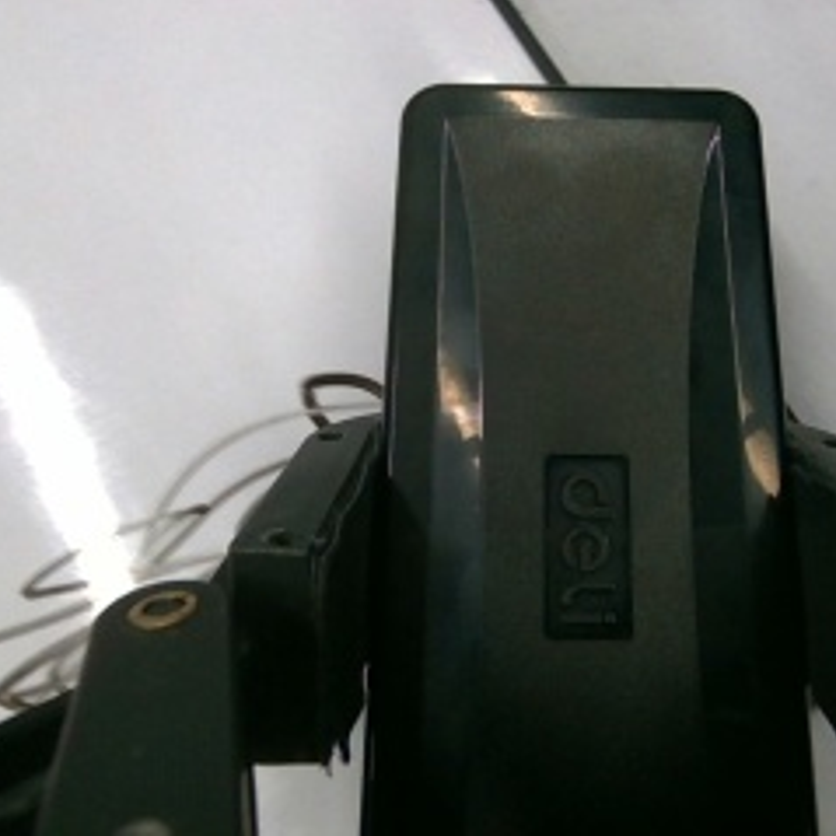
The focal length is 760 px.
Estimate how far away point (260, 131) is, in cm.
13.4
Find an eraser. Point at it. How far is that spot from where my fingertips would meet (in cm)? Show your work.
Where the fingertips would meet: at (555, 460), depth: about 11.2 cm
Eraser: at (578, 470), depth: about 7.9 cm
Ahead = object depth - fingertip depth = 7.9 - 11.2 = -3.3 cm
Right of the fingertips: about 0.0 cm
Down from the fingertips: about -0.1 cm
Total distance = sqrt(ahead^2 + right^2 + down^2) = sqrt((-3.3)^2 + 0.0^2 + (-0.1)^2) = 3.3 cm
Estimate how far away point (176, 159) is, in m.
0.132
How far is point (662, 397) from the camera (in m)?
0.081
